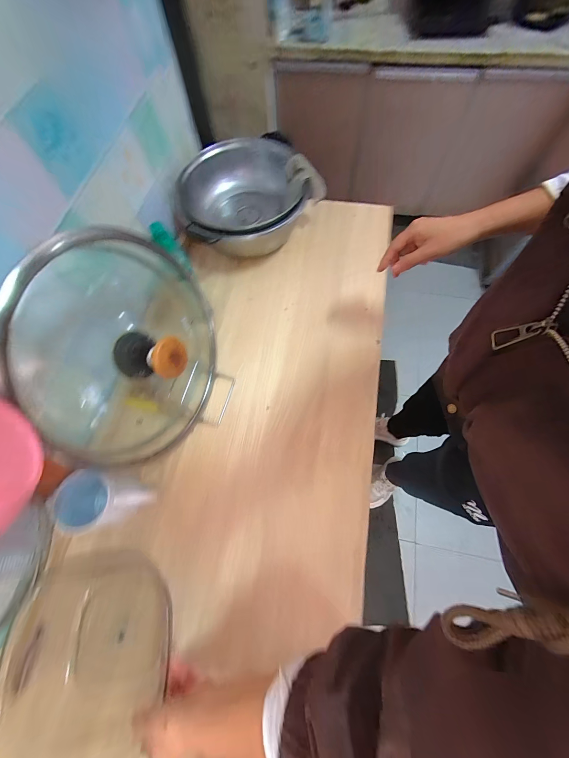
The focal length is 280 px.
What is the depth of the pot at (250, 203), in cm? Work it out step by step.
Edges: (287, 142), (201, 241)
Actual size ≈ 29.3 cm
Apparent size = √((287 - 201)² + (241 - 142)²) = 131 px
Depth = focal length × actual size / apparent size = 280 × 29.3 / 131 = 62.6 cm
